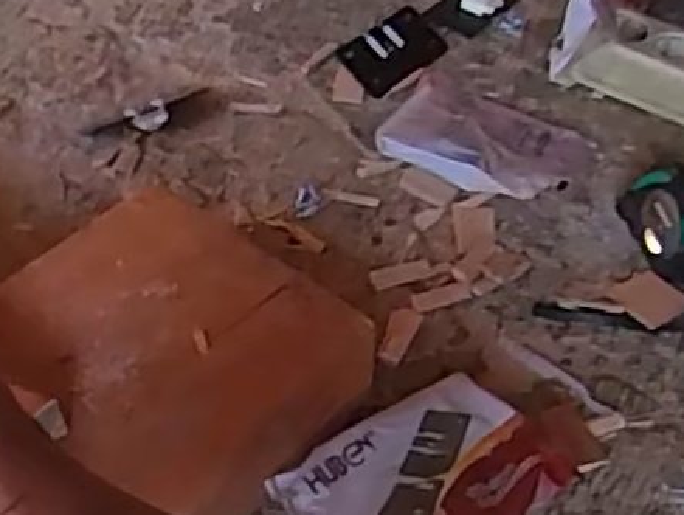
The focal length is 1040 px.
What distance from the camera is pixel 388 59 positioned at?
2.423 ft

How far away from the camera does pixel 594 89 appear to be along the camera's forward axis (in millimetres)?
725

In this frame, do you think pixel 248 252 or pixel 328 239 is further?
pixel 328 239

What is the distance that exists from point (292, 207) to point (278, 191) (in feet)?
0.054

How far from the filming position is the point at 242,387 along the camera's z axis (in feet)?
1.553

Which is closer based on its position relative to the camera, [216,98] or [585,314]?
[585,314]

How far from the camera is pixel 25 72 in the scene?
2.393ft

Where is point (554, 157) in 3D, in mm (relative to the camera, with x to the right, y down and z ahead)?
(142, -67, 683)

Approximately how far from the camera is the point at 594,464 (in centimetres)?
51.3

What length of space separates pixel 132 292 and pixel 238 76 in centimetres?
27.5

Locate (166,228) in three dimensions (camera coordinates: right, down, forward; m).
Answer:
(-0.090, -0.015, 0.538)

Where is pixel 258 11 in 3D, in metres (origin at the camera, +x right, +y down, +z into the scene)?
(-0.064, -0.188, 0.796)

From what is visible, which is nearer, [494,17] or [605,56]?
[605,56]

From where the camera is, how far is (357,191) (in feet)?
2.135

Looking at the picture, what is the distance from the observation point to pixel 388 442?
1.667 feet

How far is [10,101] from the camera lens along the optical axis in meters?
0.711

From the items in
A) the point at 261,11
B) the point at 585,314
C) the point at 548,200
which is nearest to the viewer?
the point at 585,314

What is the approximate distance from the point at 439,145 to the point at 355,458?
9.11 inches

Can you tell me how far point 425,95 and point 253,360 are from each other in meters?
0.294

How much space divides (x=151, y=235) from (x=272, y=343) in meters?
0.094

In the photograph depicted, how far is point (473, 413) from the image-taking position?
1.704 feet

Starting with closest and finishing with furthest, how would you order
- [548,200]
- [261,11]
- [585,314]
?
[585,314]
[548,200]
[261,11]

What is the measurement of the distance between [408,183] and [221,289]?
190mm
